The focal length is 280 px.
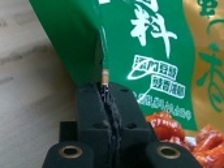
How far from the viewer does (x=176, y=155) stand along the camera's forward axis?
73 millimetres

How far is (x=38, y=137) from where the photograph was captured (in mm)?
134

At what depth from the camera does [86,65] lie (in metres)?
0.13

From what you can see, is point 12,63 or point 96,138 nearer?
point 96,138

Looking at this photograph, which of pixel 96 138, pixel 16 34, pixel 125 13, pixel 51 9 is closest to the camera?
pixel 96 138

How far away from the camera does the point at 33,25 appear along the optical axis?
0.17 m

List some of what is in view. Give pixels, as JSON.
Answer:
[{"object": "green seasoning packet", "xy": [155, 30]}]

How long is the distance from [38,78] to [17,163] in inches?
1.84

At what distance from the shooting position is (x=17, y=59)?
0.15 m

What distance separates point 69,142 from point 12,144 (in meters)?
0.07

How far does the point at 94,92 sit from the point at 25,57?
6.8cm

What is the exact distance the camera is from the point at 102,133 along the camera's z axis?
0.08 metres

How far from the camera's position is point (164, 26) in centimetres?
15.3

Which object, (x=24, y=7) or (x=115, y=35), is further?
(x=24, y=7)

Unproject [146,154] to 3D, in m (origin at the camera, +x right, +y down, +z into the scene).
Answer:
(0.008, 0.018, 0.073)

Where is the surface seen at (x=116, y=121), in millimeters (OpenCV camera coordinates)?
(1, 11, 85)

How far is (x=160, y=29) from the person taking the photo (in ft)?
0.49
